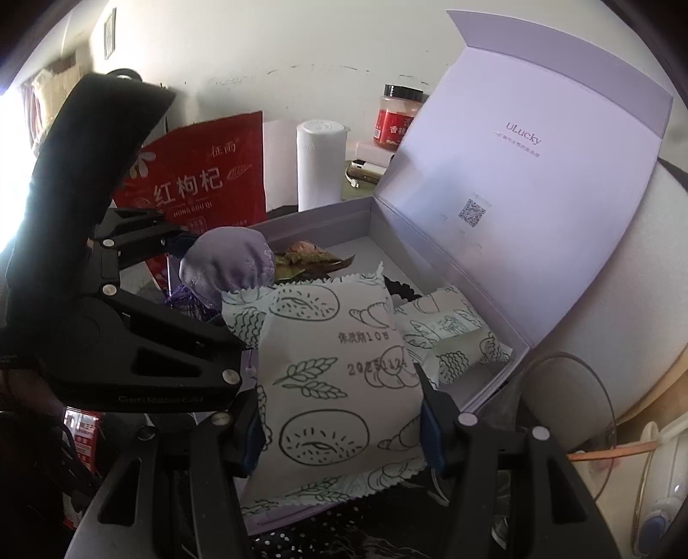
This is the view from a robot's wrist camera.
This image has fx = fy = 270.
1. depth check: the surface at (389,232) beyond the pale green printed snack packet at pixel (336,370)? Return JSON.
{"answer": true}
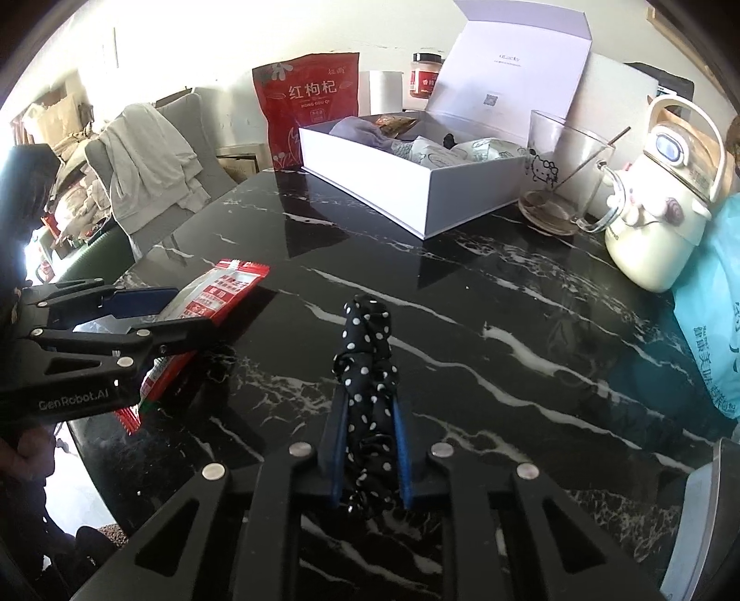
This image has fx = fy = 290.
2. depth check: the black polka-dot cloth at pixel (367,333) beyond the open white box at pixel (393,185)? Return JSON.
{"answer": false}
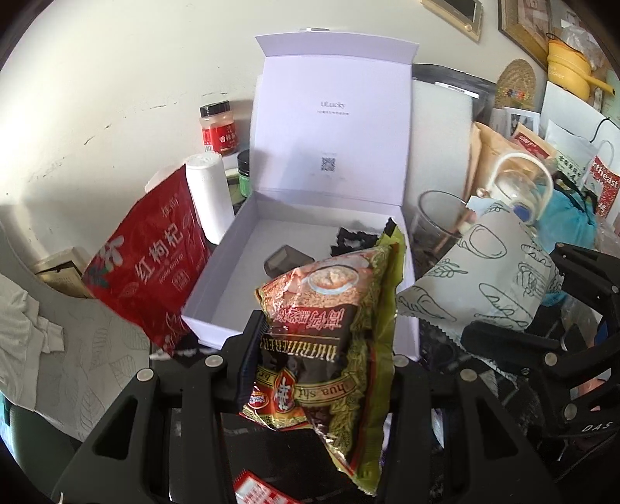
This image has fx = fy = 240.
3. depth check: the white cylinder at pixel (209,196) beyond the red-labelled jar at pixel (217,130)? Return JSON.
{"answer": false}
